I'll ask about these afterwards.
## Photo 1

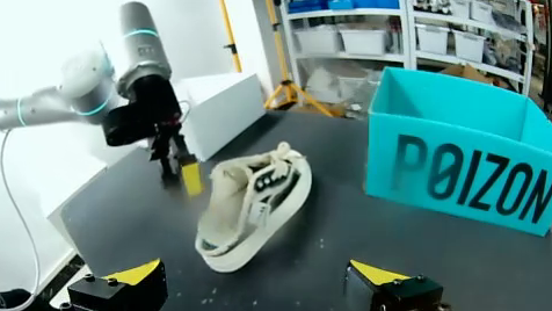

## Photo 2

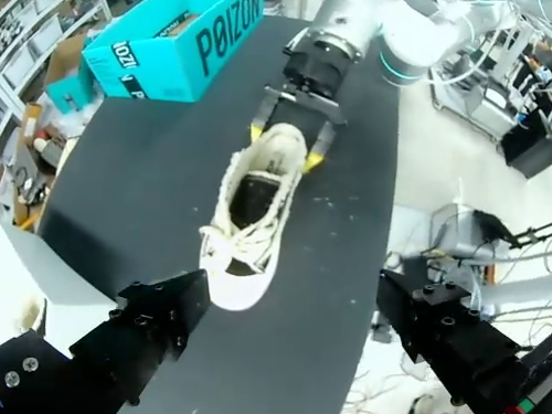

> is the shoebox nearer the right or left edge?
Left.
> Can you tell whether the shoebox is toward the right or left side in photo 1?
Right.
